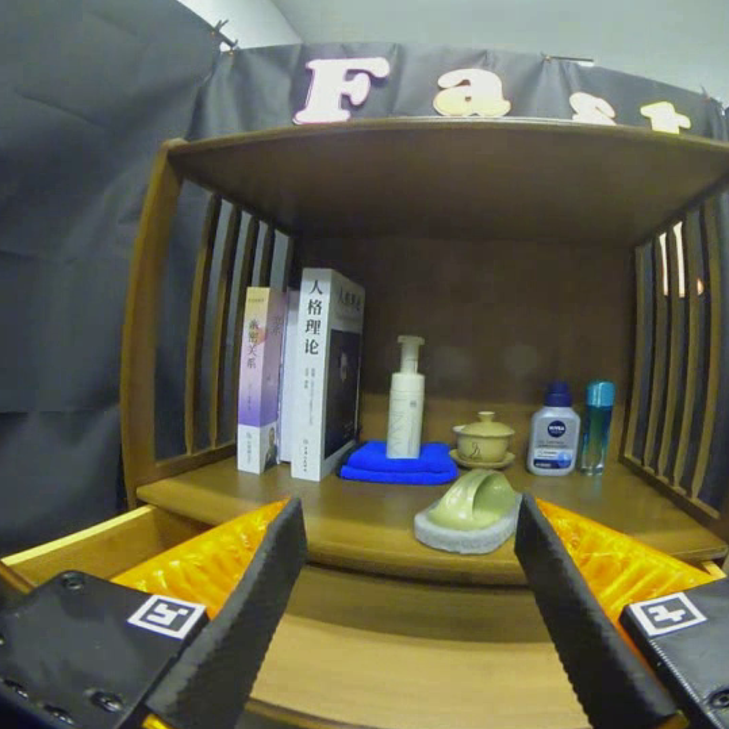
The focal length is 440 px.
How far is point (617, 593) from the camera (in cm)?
8.1
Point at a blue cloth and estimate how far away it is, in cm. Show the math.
Pixel: (368, 467)
Edges: (347, 462), (455, 464)
Size in pixels = sqrt((455 - 347)**2 + (464 - 462)**2) = 108 px
Physical size ~ 12.4 cm
Depth = focal length * physical size / size in pixels = 440 * 12.4 / 108 = 50.5 cm
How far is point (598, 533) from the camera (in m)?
0.11
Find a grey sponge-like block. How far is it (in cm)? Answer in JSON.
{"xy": [464, 541], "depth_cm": 29.7}
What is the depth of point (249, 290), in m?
0.47
